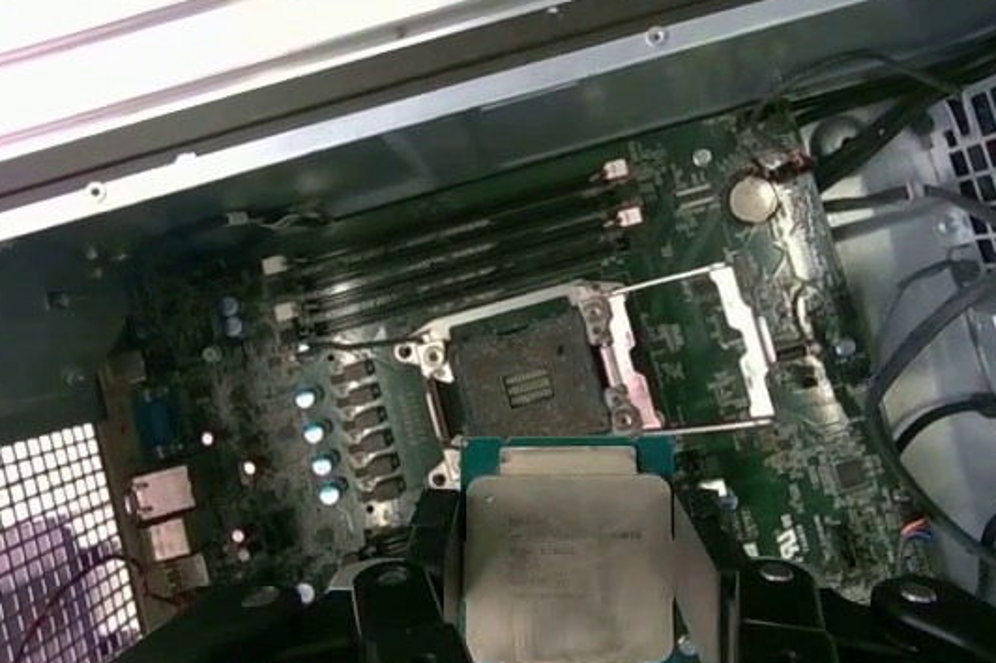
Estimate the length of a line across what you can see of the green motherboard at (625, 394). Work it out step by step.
True span ≈ 28.4 cm
Endpoints: (193, 494), (861, 340)
Span in the image = √((861 - 193)² + (494 - 340)²) = 686 px
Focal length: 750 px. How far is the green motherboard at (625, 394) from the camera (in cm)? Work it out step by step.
Distance = focal length · true span / span in the image = 750 · 28.4 / 686 = 31.0 cm
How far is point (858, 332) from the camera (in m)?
0.315
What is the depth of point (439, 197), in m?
0.322
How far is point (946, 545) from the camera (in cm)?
31.8
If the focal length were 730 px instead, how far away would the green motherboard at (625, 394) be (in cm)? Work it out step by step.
Distance = focal length · true span / span in the image = 730 · 28.4 / 686 = 30.2 cm
